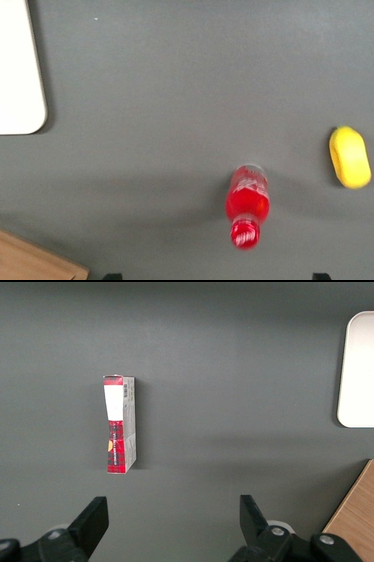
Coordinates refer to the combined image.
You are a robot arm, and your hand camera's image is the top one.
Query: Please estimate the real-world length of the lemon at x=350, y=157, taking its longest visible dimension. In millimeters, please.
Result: 83 mm
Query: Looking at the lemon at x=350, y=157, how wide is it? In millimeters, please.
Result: 49 mm
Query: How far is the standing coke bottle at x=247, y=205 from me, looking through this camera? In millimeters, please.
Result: 336 mm
